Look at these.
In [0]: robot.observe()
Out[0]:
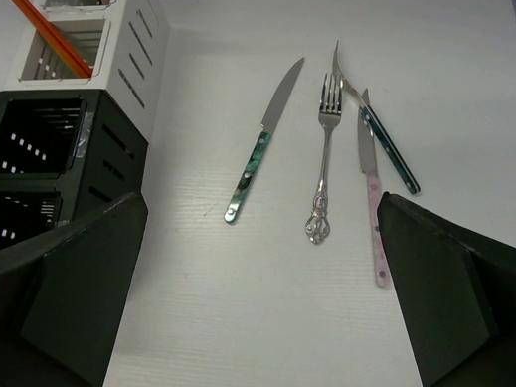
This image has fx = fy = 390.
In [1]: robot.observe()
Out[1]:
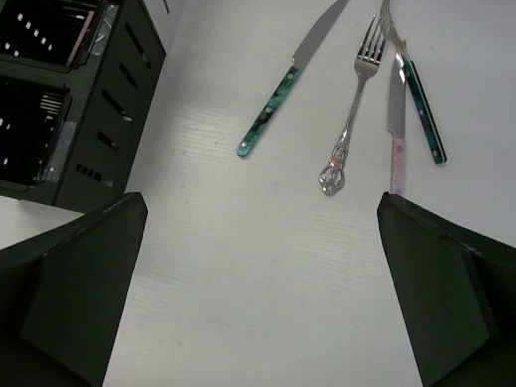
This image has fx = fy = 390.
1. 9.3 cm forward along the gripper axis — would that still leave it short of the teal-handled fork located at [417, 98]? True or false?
True.
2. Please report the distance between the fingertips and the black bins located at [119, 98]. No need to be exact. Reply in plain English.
It measures 23 cm.
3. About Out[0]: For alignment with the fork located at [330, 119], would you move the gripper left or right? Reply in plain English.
Right, I think.
